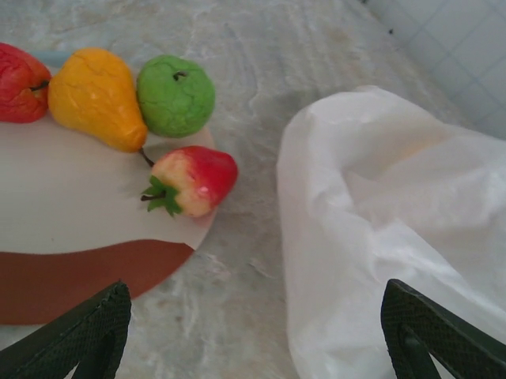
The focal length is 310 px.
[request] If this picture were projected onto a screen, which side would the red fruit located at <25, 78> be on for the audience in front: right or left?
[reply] left
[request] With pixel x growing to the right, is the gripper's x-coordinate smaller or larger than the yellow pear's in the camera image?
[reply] larger
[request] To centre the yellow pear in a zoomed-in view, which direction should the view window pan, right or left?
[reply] left
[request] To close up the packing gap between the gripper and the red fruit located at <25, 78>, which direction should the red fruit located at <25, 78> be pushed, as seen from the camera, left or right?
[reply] right
